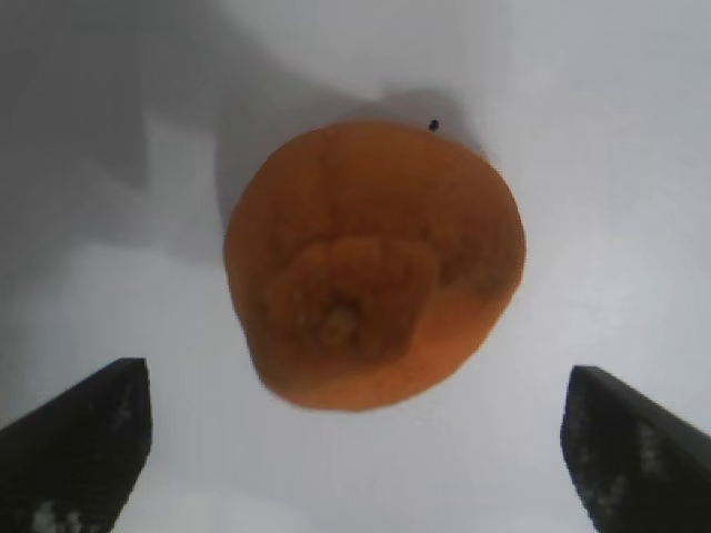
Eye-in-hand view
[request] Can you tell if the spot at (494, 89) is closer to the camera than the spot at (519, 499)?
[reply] yes
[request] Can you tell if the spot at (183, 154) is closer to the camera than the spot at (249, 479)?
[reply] yes
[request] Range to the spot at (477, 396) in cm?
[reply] I'd estimate 21.0 centimeters.
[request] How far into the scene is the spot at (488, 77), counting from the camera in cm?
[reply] I'd estimate 18.3 centimeters.
